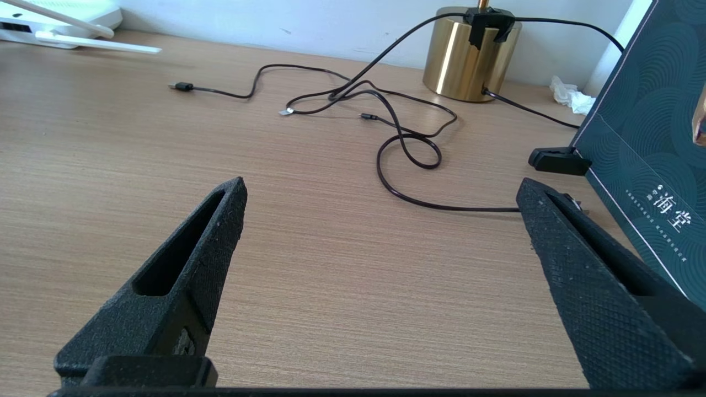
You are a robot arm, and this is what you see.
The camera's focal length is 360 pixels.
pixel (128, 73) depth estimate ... 47.3cm
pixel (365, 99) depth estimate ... 49.0cm
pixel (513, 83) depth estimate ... 59.5cm
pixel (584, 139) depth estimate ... 41.4cm
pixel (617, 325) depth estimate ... 7.3cm
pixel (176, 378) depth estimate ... 5.5cm
